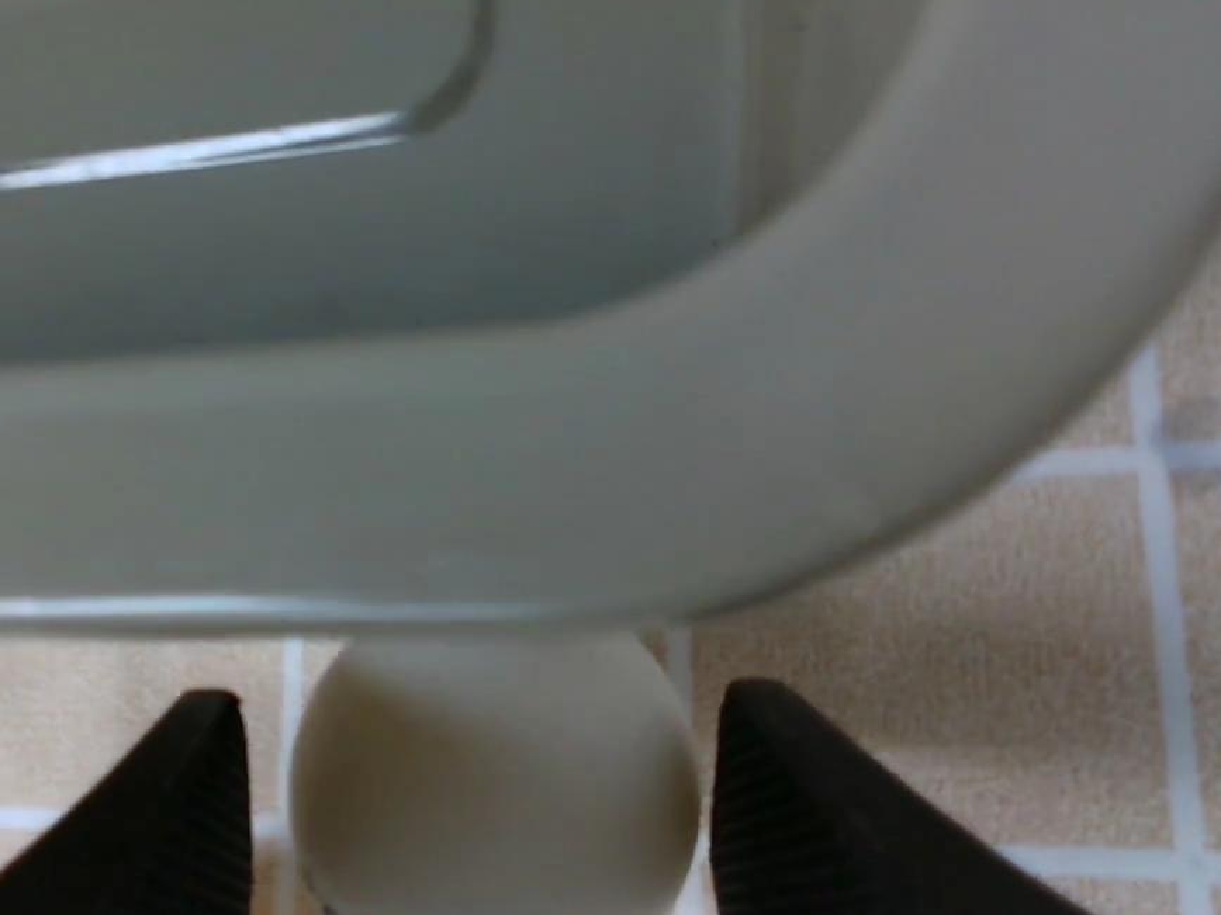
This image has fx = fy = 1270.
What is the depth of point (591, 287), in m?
0.150
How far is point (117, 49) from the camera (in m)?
0.181
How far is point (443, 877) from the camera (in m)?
0.106
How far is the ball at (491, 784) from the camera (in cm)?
11.5
